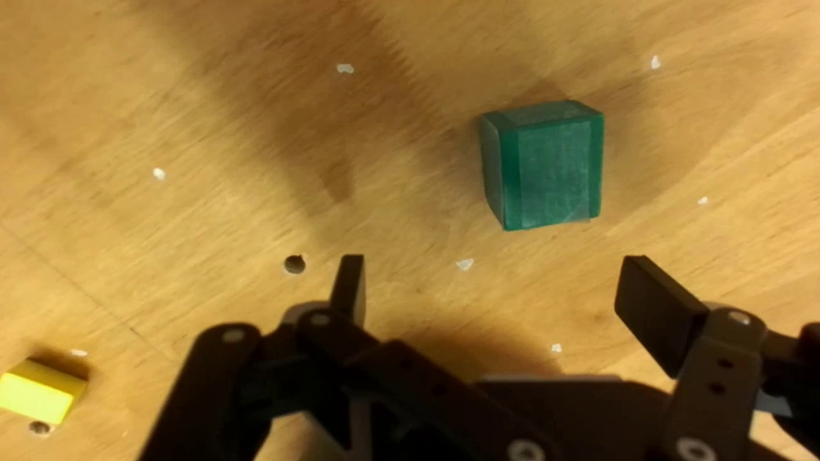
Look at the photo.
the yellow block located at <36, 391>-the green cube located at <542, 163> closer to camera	green cube
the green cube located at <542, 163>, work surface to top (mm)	34
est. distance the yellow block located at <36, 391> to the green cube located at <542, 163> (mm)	228
